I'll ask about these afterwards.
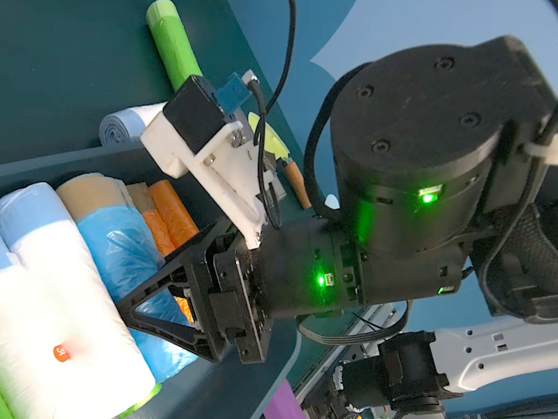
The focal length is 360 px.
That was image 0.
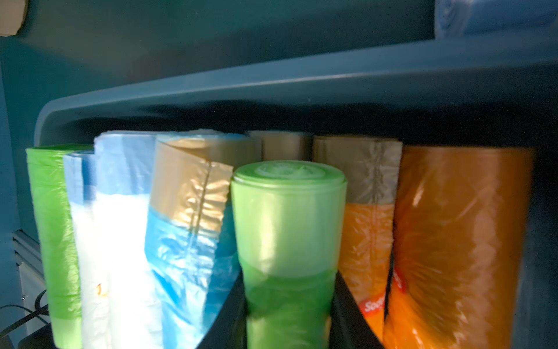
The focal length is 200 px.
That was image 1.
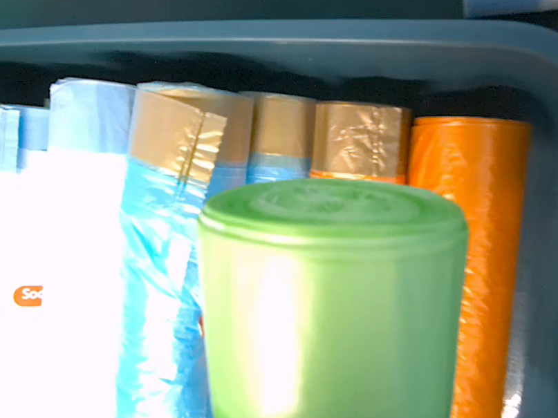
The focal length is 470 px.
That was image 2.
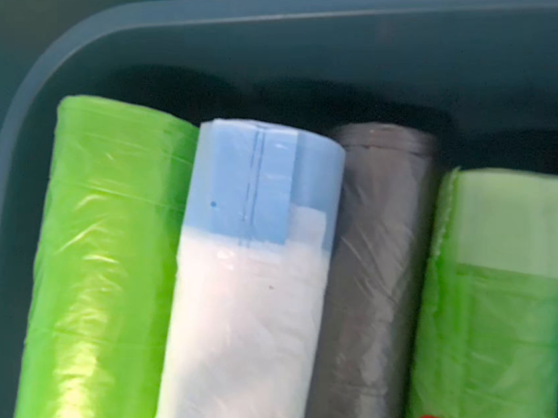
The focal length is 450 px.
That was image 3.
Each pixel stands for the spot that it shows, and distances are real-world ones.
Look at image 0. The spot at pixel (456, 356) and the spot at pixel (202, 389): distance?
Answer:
About 0.293 m.
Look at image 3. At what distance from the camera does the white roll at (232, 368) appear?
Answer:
About 0.109 m.
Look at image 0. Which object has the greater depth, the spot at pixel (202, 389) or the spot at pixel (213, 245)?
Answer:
The spot at pixel (202, 389).
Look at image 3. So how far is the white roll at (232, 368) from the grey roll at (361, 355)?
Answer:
About 0.046 m.
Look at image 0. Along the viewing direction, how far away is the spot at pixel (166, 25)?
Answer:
About 0.512 m.
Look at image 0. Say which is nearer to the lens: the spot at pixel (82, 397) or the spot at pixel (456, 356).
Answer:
The spot at pixel (82, 397).
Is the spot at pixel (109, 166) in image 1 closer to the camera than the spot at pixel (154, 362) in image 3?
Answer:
Yep.
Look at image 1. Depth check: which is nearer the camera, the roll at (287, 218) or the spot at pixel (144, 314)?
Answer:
The roll at (287, 218).
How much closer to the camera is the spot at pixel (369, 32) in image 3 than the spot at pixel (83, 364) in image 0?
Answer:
0.061 m.
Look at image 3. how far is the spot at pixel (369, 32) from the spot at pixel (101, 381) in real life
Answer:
About 0.115 m.
